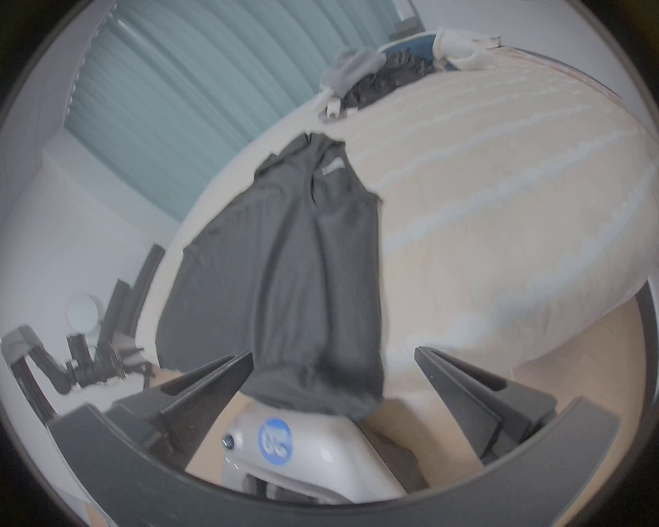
- nearer item, the spot at pixel column 195, row 352 vs the spot at pixel column 364, row 250: spot at pixel column 364, row 250
- the spot at pixel column 403, row 209 camera distance (centimeters): 14.1
- the spot at pixel column 434, row 316 depth (centimeters): 9.6
- the spot at pixel column 195, row 352–the spot at pixel column 403, row 209 distance (centimeters): 33.6
- depth at the spot at pixel column 222, row 180 (centimeters): 88.0
- depth to the spot at pixel column 424, row 340 (centimeters): 9.4
